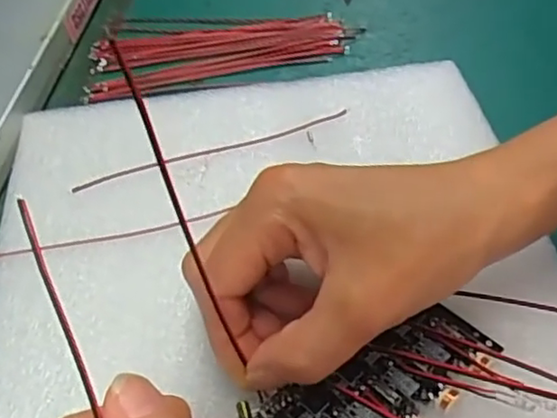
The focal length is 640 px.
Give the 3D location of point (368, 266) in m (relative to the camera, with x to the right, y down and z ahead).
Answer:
(0.025, 0.016, 0.180)

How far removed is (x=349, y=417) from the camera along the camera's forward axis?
0.201m

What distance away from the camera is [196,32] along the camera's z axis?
14.72 inches

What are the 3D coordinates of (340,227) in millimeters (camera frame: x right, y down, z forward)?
(18, 5, 184)

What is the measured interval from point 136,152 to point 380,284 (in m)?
0.156

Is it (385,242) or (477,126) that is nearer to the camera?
(385,242)

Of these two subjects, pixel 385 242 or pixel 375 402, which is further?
pixel 375 402

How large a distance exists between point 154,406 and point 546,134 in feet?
0.472

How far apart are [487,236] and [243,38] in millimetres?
227

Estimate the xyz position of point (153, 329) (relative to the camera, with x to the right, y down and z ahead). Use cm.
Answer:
(-4.6, 4.4, 23.3)

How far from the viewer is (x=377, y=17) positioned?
1.263ft

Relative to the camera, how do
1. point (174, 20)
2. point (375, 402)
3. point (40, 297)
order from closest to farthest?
point (375, 402), point (40, 297), point (174, 20)

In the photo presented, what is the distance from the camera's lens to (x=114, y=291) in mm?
246

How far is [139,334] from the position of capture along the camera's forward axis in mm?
232

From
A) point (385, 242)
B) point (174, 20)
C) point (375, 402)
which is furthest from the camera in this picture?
point (174, 20)

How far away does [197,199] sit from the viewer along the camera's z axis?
27.5cm

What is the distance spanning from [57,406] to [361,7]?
0.936 ft

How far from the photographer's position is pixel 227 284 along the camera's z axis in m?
0.194

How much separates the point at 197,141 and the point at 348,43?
0.115 metres

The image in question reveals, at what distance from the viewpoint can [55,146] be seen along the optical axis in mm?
304

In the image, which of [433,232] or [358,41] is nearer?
[433,232]

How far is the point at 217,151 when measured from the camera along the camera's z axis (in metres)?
0.293

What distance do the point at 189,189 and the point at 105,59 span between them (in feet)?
0.410
